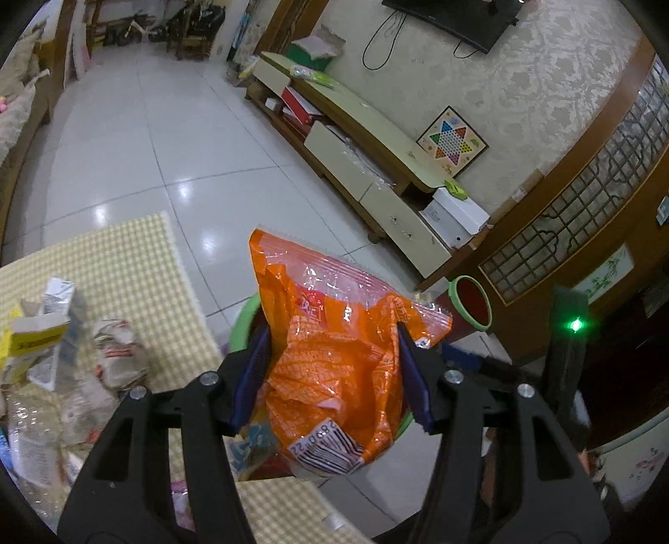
At what distance from the camera does the surface at <321, 81> appear? Round it. Say it as you would aloud. -> Four feet.
Looking at this photo, what's the depth of the surface at <437, 95>? Round it. Say it as you would aloud. -> Four feet.
How far does the camera sit from the surface at <265, 133>? Round it. Say it as you would aloud. -> Five feet.
Is the surface at <313, 140> or the surface at <165, 354> the nearer one? -> The surface at <165, 354>.
